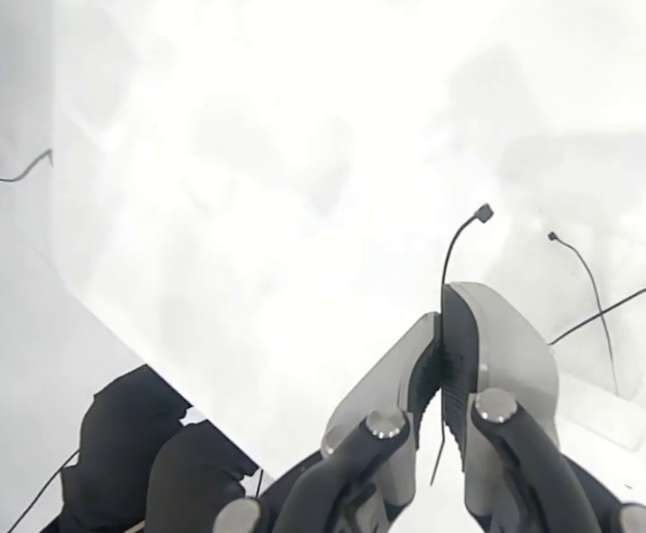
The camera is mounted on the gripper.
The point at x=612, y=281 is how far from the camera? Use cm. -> It's 17.2 centimetres away.
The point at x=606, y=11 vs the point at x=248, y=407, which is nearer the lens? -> Going with the point at x=606, y=11.
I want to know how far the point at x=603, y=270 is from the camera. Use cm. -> Around 17.4 centimetres.
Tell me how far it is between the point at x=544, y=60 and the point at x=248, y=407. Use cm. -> The distance is about 34.6 centimetres.
